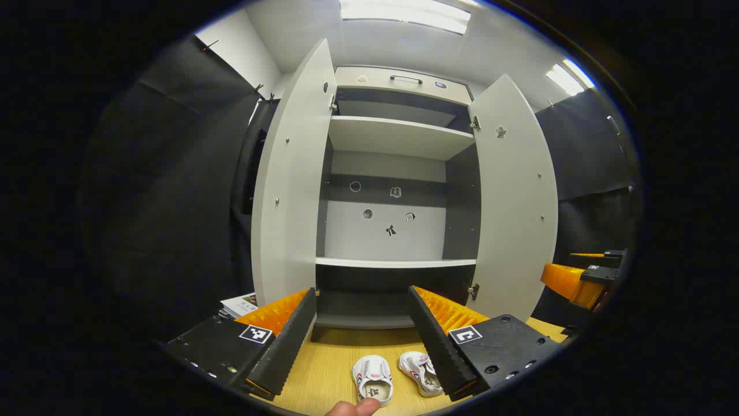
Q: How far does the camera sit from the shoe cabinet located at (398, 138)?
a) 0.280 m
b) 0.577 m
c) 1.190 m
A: b
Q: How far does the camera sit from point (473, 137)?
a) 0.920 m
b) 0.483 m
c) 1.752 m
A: b
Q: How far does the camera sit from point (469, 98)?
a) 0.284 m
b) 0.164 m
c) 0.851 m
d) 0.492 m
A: d
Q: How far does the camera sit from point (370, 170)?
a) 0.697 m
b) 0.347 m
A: a
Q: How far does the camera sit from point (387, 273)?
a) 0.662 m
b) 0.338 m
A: a
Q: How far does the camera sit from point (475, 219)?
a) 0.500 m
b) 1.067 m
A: a
